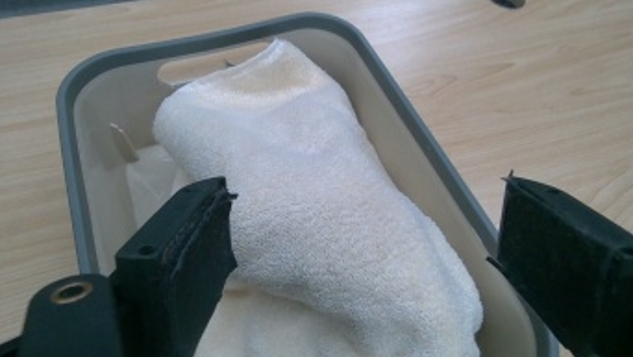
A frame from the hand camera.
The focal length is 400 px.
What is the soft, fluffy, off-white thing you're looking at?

A towel

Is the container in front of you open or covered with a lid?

It's open, with no lid on it.

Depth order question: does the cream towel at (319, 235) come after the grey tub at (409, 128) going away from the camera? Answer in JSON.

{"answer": false}

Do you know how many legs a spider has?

A spider has eight legs.

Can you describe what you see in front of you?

I see a pale plastic tub with a darker grey rim, standing on a light wood-grain surface. A cream towel is bundled inside it, with something whitish tucked in beside it. My two dark gripper fingers reach in from the left and right.

